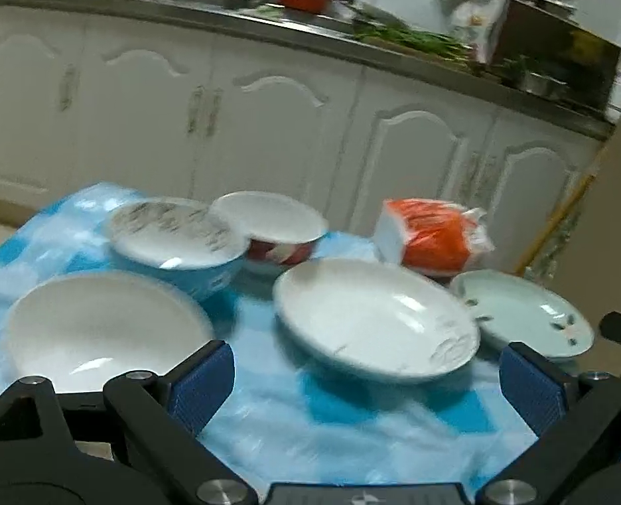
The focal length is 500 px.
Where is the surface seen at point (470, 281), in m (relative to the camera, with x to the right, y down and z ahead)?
(0.168, 0.032, 0.507)

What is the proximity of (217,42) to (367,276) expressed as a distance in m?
0.882

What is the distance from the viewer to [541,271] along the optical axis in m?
1.320

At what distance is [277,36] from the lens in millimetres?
1098

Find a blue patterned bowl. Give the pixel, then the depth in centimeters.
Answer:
(175, 241), 41.5 centimeters

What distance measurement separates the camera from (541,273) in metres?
1.302

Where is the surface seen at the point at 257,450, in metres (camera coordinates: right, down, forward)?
(-0.033, 0.115, 0.272)

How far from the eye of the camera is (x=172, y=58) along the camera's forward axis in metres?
1.121

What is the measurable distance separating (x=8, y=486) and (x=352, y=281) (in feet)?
1.346

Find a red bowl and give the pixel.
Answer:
(271, 228)

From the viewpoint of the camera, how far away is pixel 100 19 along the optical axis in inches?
42.09

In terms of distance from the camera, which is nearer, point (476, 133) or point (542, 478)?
point (542, 478)

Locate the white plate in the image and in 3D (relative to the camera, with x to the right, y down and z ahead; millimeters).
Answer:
(374, 318), at (56, 58, 432)

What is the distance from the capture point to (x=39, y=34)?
107.0cm

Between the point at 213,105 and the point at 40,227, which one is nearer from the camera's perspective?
the point at 40,227

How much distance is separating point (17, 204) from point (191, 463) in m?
1.493

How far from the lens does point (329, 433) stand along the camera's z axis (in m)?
0.299

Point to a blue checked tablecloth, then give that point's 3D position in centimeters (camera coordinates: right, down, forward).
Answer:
[331,440], at (1.1, 11.7, 29.4)

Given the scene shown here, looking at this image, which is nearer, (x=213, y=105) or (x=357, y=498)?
(x=357, y=498)

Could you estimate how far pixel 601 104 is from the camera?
1.303m

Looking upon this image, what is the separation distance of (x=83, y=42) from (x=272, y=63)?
19.65 inches

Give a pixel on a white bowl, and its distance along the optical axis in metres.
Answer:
(105,331), 0.285 metres
